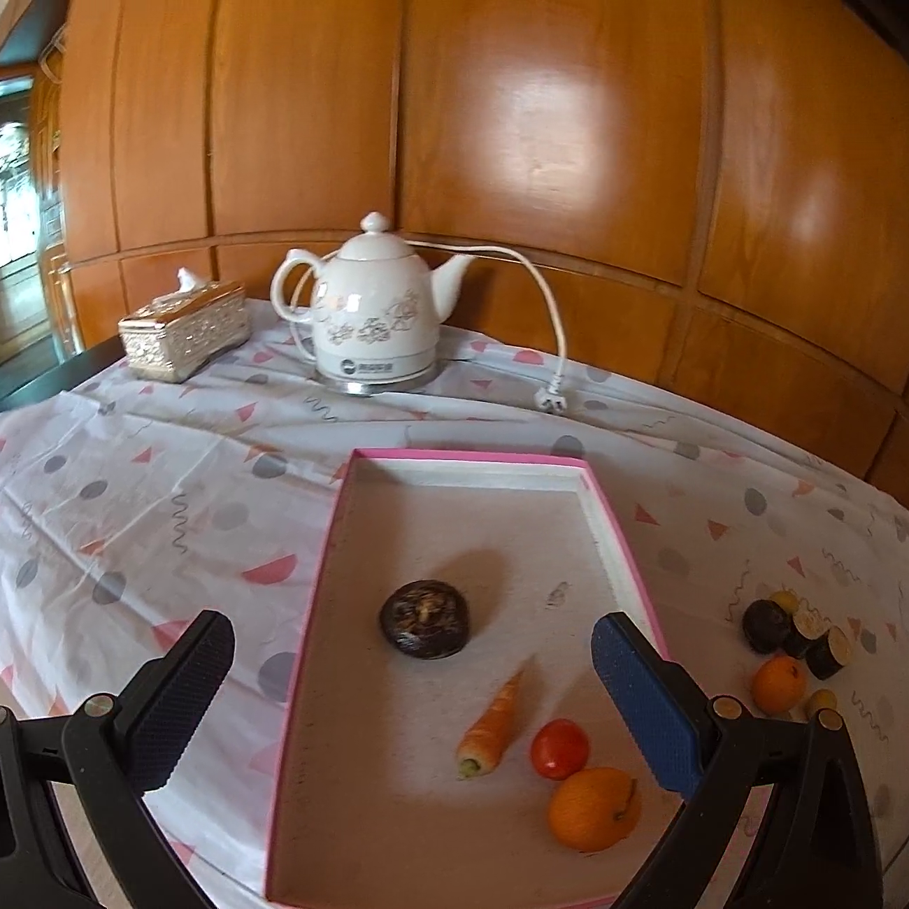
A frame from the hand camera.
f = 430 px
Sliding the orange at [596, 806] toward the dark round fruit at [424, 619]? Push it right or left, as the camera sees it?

left

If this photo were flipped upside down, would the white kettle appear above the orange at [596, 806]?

no

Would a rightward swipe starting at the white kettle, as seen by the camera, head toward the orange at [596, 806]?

yes

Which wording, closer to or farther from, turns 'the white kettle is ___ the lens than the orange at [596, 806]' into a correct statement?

farther from

